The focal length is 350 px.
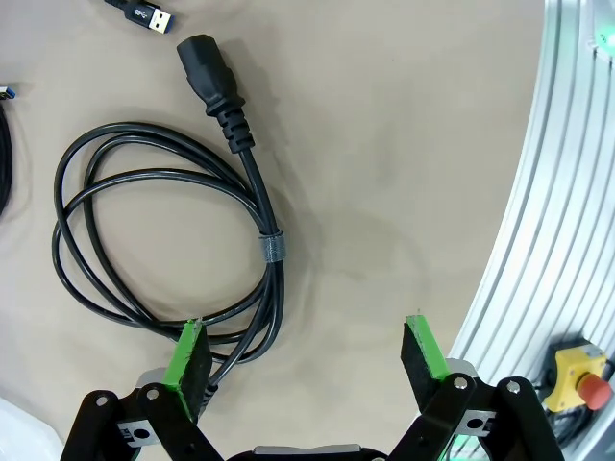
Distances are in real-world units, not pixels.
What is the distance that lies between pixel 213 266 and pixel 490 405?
0.162 meters

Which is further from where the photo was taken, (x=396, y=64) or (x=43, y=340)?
(x=43, y=340)

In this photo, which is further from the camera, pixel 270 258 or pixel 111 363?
pixel 111 363

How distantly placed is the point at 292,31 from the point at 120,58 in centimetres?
10.3

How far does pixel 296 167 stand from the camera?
181mm

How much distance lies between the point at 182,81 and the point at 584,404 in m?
0.675

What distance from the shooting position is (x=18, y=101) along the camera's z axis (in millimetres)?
176

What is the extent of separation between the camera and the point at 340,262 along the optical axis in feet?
0.641

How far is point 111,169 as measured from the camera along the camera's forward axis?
0.614ft

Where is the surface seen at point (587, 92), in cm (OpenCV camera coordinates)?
(31.9, -16.4, 27.5)

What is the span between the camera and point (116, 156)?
185 mm

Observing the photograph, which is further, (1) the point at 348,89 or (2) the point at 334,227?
(2) the point at 334,227

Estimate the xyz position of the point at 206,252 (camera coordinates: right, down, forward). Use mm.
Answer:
(-58, 9, 199)

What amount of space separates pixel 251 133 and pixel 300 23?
65mm

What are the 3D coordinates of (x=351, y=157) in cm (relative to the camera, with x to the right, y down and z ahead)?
(2.4, -4.2, 17.8)

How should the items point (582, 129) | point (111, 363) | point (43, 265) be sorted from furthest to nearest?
point (582, 129) > point (111, 363) > point (43, 265)

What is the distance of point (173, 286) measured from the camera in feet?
0.680

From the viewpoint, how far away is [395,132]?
6.78 inches

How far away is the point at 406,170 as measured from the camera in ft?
0.583

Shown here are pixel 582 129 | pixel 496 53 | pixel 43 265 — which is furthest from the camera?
pixel 582 129

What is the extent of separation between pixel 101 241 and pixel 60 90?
10.7 cm

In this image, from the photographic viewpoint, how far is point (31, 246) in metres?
0.208

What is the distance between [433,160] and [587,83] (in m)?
0.300
